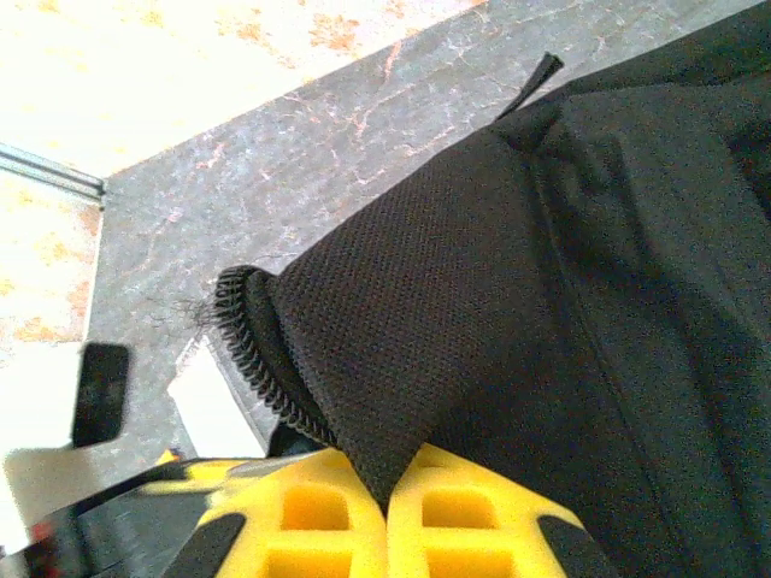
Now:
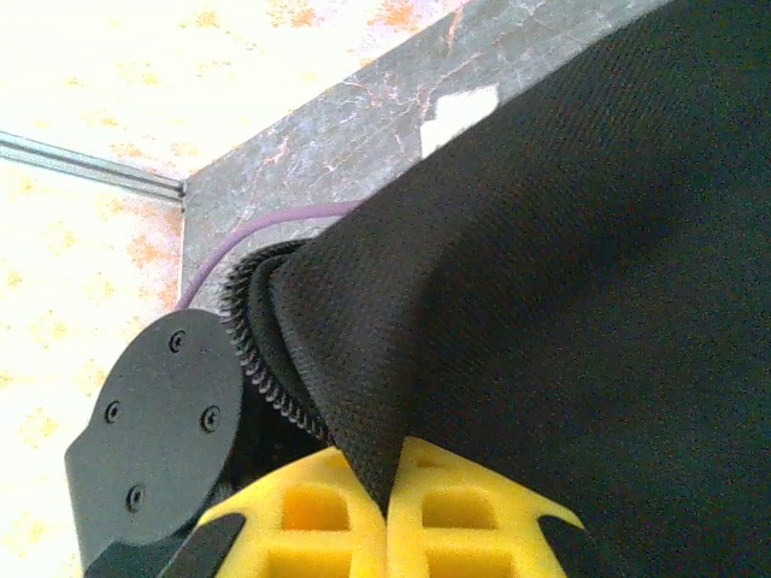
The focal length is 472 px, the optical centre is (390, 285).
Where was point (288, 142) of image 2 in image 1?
[224, 148]
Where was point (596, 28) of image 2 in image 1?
[514, 74]
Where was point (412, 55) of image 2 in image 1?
[352, 79]
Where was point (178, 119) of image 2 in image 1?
[107, 114]
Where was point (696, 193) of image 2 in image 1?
moved
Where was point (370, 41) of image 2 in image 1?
[313, 61]
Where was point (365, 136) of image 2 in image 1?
[302, 149]
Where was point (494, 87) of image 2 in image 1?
[425, 115]
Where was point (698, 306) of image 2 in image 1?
moved
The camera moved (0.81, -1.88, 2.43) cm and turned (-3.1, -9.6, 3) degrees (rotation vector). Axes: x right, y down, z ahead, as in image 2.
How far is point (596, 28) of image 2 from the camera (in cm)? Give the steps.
In image 1: (514, 74)
Lens distortion: small
Corrected for the turn = (514, 74) rotated by (3.1, 9.6, -3) degrees = (595, 20)
Parallax in y = 20 - 28 = -8 px, too small to triangulate
Estimated depth: about 34.4 cm
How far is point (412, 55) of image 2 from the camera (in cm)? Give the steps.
In image 1: (352, 79)
Lens distortion: small
Corrected for the turn = (352, 79) rotated by (3.1, 9.6, -3) degrees = (420, 48)
Parallax in x = 420 - 412 = 8 px, too small to triangulate
Estimated depth: about 47.0 cm
